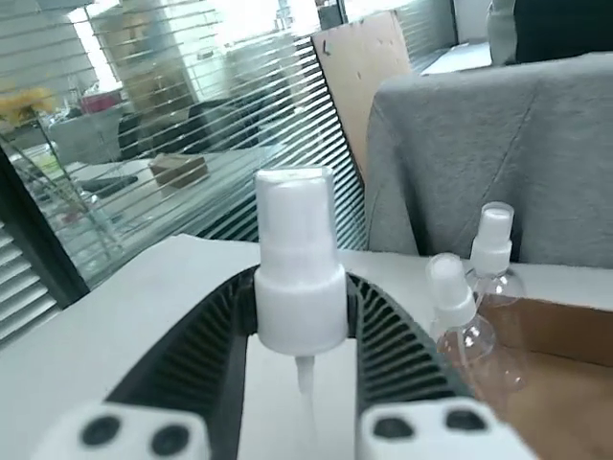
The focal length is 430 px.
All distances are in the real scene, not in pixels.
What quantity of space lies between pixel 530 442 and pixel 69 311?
70.0cm

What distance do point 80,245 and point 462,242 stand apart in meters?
0.688

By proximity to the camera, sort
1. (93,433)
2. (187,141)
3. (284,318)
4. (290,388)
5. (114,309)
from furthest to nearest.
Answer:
(187,141), (114,309), (290,388), (284,318), (93,433)

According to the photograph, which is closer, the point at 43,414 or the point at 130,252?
the point at 43,414

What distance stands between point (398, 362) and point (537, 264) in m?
0.462

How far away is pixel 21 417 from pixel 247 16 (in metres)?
1.054

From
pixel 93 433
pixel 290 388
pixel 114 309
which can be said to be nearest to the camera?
pixel 93 433

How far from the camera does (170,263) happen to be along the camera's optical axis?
803 mm

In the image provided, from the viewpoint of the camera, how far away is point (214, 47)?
3.547ft

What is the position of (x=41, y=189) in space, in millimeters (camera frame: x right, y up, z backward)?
(-481, 73, -764)

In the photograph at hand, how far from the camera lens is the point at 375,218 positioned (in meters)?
0.566

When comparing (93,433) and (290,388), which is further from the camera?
(290,388)

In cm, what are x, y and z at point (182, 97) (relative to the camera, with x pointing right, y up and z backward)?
(-30.8, 31.0, -101.0)

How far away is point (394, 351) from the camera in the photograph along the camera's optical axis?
102 millimetres

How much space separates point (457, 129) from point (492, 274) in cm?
20.6

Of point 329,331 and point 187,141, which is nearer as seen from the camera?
point 329,331

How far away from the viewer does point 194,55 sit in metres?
1.034

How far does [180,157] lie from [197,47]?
0.274m

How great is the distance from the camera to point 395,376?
0.095 metres

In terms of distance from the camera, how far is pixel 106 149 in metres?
0.866

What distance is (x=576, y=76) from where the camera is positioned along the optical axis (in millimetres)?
381

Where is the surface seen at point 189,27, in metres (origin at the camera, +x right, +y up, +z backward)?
(-0.294, 0.476, -1.017)

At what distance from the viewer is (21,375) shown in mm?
585
